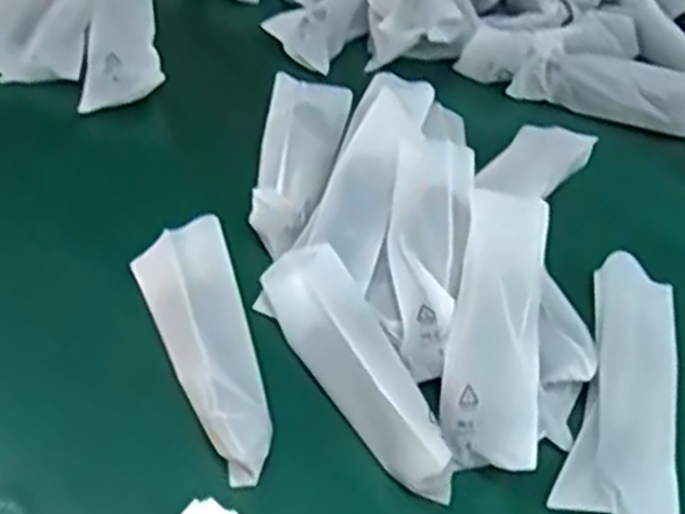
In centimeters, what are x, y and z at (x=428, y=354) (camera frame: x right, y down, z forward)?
(4.6, 5.2, 46.2)

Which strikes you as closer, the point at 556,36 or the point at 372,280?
the point at 372,280

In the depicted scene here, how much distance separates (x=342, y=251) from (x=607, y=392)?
0.167m

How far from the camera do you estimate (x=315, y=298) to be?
0.470 meters

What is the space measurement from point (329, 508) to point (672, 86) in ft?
1.323

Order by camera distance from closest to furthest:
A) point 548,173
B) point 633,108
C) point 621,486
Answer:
point 621,486 → point 548,173 → point 633,108

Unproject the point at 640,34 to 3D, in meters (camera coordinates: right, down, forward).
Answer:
(0.233, -0.175, 0.681)

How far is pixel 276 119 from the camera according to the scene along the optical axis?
1.897 feet

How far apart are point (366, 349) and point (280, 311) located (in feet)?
0.200

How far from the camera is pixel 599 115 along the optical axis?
643 mm

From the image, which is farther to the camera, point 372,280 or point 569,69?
point 569,69

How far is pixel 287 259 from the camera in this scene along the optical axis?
1.611 ft

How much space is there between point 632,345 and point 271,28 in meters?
0.353

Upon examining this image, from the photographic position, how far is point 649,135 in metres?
0.641

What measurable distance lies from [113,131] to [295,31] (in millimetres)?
157

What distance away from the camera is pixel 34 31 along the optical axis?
2.077 feet

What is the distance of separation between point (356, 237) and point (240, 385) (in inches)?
4.92

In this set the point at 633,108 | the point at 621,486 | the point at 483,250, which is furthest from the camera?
the point at 633,108

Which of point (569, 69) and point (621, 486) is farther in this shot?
point (569, 69)

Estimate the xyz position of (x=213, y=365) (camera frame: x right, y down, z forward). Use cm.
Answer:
(-6.6, 5.6, 43.7)

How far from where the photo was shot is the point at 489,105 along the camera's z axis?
0.671 meters

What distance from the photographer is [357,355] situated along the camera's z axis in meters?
0.445

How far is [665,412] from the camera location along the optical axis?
1.465ft
